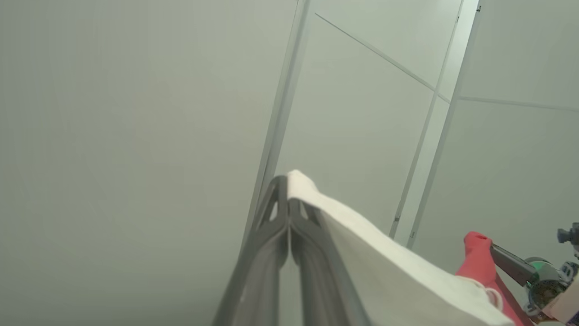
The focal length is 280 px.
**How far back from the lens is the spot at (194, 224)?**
about 60.5 cm

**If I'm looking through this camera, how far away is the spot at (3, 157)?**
about 39.8 cm

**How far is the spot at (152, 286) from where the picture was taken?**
about 58.0 cm

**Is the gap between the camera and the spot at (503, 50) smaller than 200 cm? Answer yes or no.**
yes

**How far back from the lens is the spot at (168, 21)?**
about 47.9 cm

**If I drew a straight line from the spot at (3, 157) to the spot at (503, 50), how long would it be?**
about 123.8 cm

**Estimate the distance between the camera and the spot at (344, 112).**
about 78.2 cm

